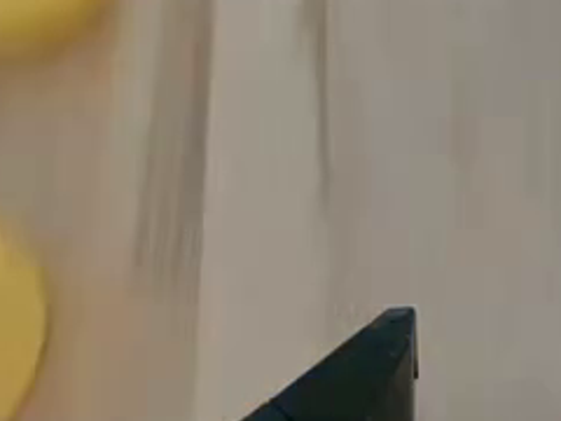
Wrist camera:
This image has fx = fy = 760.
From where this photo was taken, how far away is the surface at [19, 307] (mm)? About 275 millimetres
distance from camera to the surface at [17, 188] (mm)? About 322 millimetres
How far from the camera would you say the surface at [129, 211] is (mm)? About 303 millimetres
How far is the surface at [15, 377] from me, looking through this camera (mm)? About 278 millimetres
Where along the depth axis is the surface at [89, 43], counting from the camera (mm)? About 337 millimetres
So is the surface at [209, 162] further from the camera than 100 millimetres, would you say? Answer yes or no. Yes
